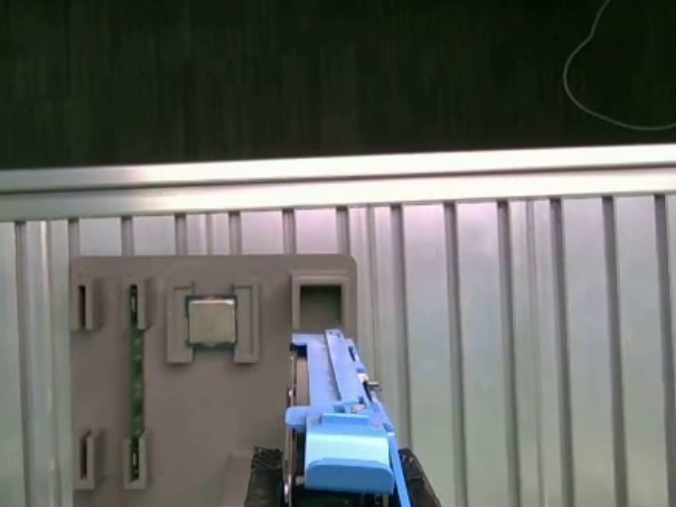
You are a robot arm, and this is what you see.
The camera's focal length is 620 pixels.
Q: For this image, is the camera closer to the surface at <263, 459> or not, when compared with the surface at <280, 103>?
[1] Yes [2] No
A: [1] Yes
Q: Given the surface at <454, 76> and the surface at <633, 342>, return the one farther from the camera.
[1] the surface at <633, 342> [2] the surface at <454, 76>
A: [2] the surface at <454, 76>
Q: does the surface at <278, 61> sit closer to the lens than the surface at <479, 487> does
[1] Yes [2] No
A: [2] No
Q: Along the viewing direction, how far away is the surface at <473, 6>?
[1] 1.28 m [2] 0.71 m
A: [1] 1.28 m
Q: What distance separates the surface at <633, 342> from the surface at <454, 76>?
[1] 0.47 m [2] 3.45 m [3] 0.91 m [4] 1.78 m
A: [3] 0.91 m
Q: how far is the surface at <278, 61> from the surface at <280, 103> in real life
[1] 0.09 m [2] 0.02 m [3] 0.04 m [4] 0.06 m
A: [1] 0.09 m
